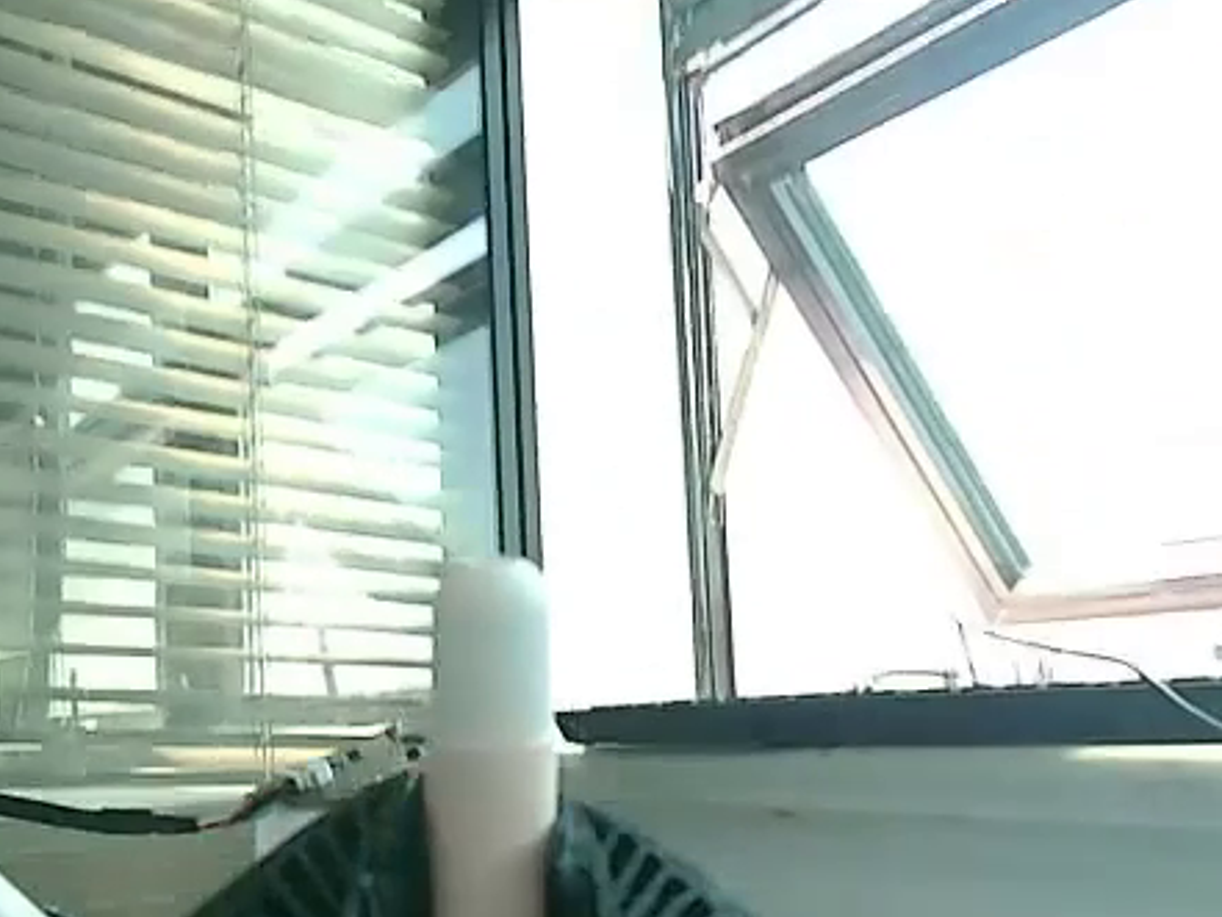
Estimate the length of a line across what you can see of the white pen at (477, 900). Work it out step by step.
Real span ≈ 1.1 cm
Opposite edges: (432, 899), (543, 902)
Apparent span = √((543 − 432)² + (902 − 899)²) = 111 px
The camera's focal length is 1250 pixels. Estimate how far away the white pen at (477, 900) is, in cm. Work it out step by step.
Distance = focal length × real span / apparent span = 1250 × 1.1 / 111 = 12.4 cm
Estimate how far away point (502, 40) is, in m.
0.90
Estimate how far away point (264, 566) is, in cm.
76.7
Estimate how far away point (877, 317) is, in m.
0.94
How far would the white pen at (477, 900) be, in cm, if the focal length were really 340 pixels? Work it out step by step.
Distance = focal length × real span / apparent span = 340 × 1.1 / 111 = 3.4 cm
